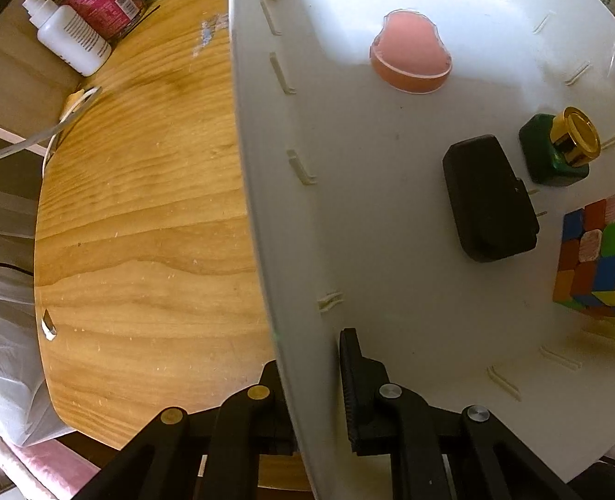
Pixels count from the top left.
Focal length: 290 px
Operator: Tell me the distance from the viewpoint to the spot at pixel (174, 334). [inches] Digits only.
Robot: 5.9
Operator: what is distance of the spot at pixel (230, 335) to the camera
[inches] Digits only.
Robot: 5.7
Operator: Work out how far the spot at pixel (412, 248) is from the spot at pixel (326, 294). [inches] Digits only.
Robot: 1.9
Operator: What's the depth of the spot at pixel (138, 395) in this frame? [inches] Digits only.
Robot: 5.8
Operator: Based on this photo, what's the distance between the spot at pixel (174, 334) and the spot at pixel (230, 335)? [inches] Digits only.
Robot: 1.4
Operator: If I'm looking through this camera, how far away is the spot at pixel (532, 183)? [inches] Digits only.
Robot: 4.9
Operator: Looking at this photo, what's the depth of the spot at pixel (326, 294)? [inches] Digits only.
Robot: 4.7
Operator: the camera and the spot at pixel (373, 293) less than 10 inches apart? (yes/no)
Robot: Yes
